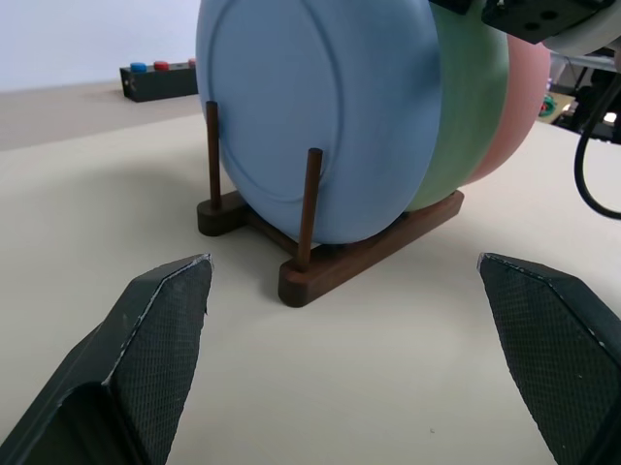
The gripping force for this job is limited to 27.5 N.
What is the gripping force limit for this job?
The gripping force limit for this job is 27.5 N.
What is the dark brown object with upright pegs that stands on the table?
It is a wooden rack that holds dishes upright.
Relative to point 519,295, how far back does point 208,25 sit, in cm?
15.1 cm
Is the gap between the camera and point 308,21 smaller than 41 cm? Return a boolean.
true
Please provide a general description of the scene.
Several pastel-coloured round dishes stand on edge in a dark wooden rack on a pale tabletop. Two dark, textured gripper fingers extend into the foreground from either side. A small black box with coloured buttons and part of some other equipment are visible in the background.
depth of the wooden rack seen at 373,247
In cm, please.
27.8 cm
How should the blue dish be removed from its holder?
It should be gripped gently by its rim and lifted straight up so that it clears the pegs without disturbing its neighbours.
